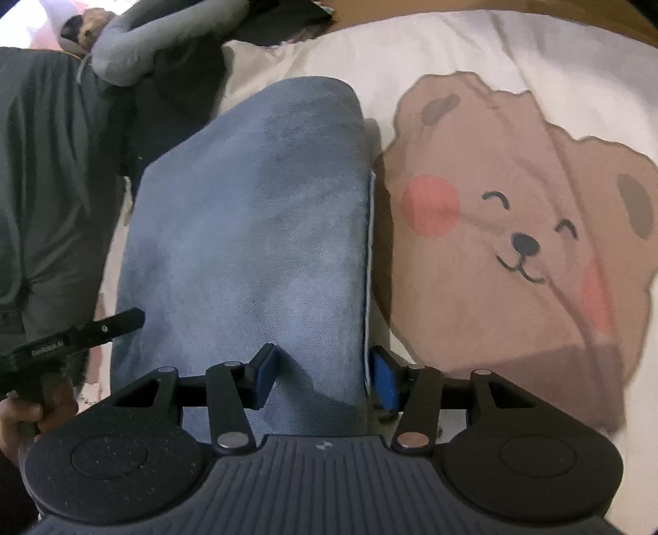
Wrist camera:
In this image, the depth of the spot at 104,92 is roughly 33.4 cm.
The spot at 559,233 sits 11.6 cm from the camera.
distance from the spot at 64,270 to the spot at 355,315 is roughly 61.6 cm
Of the spot at 64,270 and the spot at 233,53, the camera is farther from the spot at 64,270.
In this image, the depth of the spot at 355,315 is roughly 12.5 cm.
By my estimate, the spot at 521,303 is 12.3 cm from the camera.
